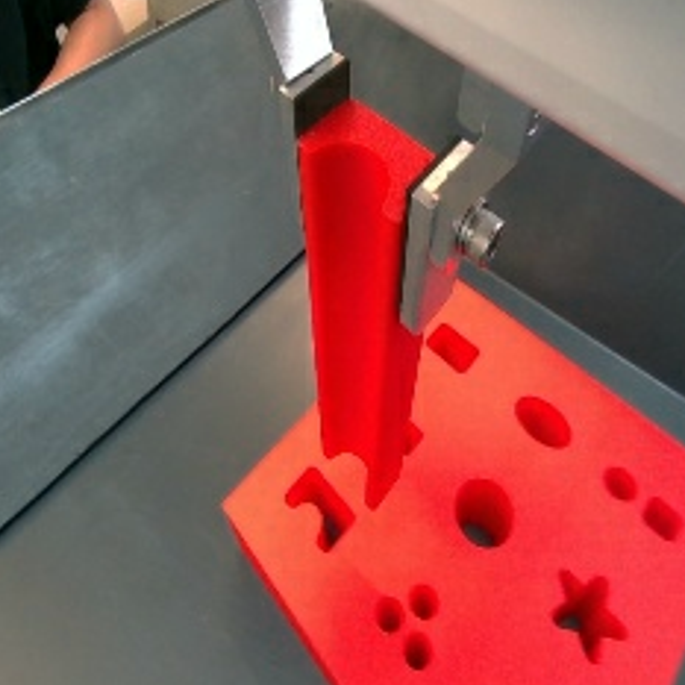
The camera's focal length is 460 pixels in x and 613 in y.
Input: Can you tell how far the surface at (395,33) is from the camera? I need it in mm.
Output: About 449mm
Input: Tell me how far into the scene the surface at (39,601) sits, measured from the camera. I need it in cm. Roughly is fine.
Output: About 31cm
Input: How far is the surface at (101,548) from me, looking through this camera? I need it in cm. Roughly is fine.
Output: About 33cm
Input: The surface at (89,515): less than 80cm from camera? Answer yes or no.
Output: Yes
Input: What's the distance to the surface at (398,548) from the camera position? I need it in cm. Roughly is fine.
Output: About 27cm
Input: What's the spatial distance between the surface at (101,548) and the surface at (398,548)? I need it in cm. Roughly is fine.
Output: About 22cm
